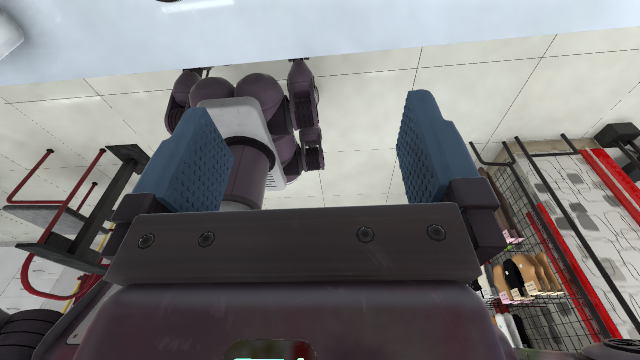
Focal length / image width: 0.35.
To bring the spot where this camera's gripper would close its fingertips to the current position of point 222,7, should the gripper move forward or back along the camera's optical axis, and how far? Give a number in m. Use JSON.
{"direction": "forward", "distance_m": 0.170}

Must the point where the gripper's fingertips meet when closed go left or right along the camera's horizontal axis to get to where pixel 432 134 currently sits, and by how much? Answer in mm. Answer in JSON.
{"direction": "right", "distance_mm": 48}

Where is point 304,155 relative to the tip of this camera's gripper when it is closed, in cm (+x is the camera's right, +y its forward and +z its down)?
(-5.3, 80.7, -6.7)

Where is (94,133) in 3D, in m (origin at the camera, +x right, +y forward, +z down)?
(-1.457, 1.573, -0.300)

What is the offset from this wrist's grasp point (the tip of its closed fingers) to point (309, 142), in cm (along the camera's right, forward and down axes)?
(-3.6, 85.6, -12.5)

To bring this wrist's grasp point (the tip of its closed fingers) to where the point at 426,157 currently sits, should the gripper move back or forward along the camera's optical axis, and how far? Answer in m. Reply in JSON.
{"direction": "back", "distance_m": 0.039}

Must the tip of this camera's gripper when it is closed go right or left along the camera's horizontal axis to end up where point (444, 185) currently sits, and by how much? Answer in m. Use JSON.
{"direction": "right", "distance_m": 0.046}

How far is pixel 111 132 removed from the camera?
1.563 metres

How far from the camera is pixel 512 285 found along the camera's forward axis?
123.0 cm

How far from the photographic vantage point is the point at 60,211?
1.400m

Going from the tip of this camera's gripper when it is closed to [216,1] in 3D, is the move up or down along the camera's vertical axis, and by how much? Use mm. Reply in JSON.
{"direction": "up", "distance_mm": 188}

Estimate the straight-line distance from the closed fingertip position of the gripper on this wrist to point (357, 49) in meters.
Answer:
0.265

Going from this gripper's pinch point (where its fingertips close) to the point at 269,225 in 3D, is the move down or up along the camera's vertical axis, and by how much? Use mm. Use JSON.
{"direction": "down", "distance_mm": 40}

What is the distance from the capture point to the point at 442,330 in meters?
0.049

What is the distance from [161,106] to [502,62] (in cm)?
179.6

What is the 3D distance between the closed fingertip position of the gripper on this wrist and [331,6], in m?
0.249

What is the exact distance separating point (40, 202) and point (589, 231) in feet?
9.876

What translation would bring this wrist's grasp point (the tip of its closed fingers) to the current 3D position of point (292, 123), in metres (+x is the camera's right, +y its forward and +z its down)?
(-0.080, 0.639, -0.151)

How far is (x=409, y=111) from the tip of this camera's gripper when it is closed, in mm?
51

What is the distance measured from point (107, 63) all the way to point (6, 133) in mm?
2122
